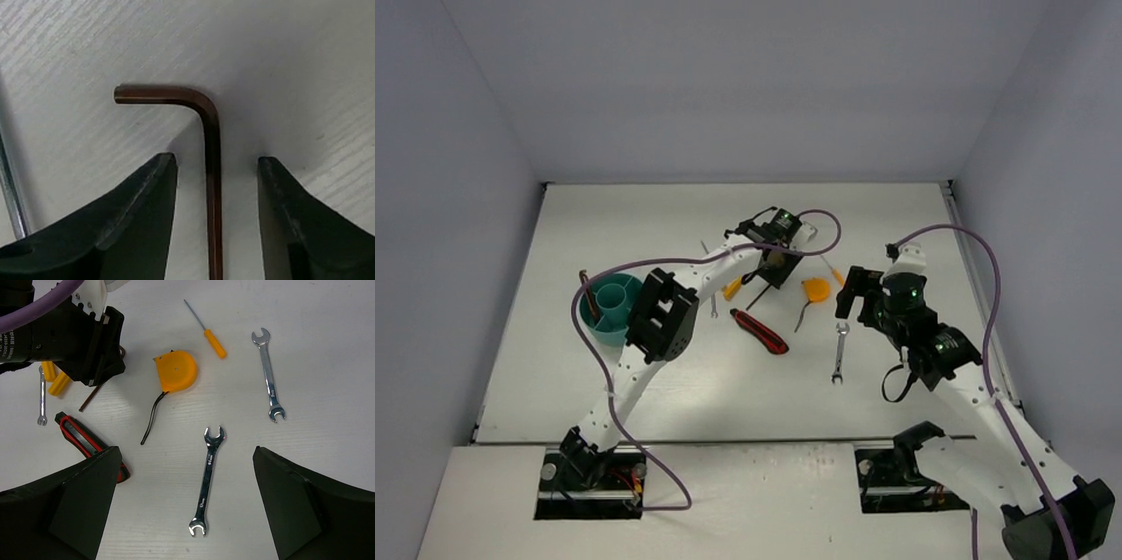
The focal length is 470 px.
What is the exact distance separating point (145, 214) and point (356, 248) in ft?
0.164

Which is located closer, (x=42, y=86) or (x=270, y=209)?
(x=270, y=209)

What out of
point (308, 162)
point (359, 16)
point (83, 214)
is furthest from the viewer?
point (308, 162)

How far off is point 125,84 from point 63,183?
0.139 feet

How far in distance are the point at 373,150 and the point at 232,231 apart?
0.054 metres

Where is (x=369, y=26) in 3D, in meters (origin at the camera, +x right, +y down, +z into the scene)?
(0.050, -0.031, 0.123)

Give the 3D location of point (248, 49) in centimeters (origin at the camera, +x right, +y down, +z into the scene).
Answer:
(1.7, -2.6, 13.1)

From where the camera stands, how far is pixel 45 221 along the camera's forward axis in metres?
0.168

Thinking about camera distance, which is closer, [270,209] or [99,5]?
[270,209]

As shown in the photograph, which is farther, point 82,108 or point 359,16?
point 82,108

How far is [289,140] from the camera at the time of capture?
0.142m

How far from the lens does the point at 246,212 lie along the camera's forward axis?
0.509 feet

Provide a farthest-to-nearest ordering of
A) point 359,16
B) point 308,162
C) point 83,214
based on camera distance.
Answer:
point 308,162 > point 359,16 > point 83,214

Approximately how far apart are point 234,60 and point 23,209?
0.089 m

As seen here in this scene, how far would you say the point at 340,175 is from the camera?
145 mm

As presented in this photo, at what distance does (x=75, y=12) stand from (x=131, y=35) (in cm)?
1.6

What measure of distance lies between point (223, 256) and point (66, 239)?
9.1 centimetres

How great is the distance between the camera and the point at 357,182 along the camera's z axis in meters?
0.145

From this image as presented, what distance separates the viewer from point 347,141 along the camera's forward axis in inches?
5.49

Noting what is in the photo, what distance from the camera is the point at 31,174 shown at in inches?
6.27

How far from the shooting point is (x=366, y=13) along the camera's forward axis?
0.399ft

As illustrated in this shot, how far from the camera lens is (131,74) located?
0.457 feet

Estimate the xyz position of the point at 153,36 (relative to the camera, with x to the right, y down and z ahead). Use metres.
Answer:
(-0.009, -0.029, 0.133)
